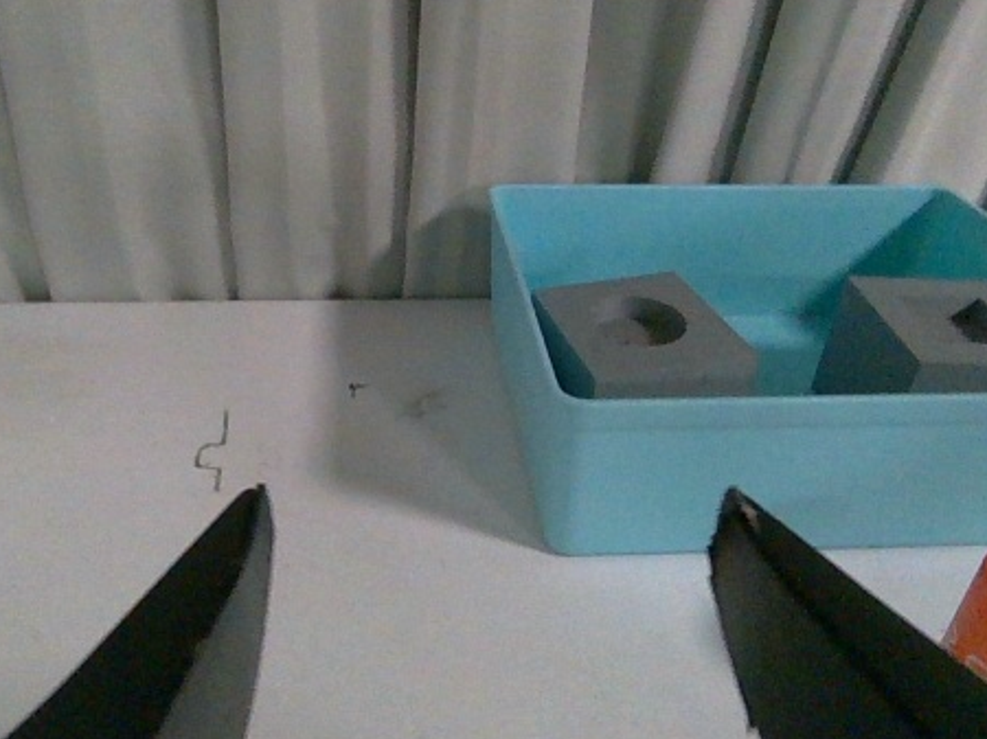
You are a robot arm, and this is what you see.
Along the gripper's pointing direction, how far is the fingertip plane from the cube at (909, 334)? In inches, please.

12.3 in.

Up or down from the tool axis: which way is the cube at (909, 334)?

Down.

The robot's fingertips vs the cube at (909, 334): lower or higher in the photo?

Lower.

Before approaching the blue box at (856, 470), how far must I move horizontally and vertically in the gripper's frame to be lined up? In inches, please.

Right 8.0 in and down 7.6 in.

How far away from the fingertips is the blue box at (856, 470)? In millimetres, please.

364 mm.

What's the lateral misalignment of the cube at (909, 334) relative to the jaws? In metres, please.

Right 0.263 m.

